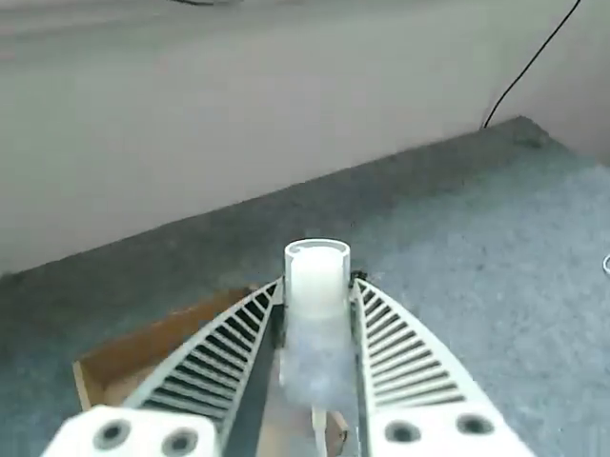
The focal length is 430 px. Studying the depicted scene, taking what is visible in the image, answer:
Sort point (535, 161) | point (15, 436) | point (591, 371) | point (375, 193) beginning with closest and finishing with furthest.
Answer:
point (15, 436) → point (591, 371) → point (375, 193) → point (535, 161)

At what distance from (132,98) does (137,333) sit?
20.6 centimetres

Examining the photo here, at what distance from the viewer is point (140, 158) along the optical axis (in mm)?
429

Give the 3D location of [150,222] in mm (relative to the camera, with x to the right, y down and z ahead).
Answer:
(-173, -6, 484)

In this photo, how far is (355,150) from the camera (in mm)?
574

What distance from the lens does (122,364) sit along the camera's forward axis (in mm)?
357

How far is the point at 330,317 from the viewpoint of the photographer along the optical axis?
127 millimetres

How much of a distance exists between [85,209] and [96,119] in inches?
3.97

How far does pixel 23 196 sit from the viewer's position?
0.397m

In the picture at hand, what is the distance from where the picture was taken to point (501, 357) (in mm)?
382

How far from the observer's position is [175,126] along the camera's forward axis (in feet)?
1.393

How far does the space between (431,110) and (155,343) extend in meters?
0.460

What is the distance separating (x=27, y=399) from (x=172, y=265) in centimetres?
16.8

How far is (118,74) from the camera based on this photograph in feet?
1.207

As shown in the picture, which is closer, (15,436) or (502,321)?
(15,436)

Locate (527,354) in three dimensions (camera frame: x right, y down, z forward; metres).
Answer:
(0.198, 0.113, 0.384)

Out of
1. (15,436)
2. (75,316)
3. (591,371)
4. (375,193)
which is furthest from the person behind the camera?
(375,193)

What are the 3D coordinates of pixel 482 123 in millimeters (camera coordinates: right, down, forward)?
(278, -163, 675)

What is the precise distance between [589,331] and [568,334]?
0.87 inches

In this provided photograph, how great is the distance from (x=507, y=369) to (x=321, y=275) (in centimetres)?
31.9

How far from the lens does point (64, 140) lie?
0.382 metres

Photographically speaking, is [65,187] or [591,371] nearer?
[591,371]

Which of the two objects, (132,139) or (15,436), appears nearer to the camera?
(15,436)
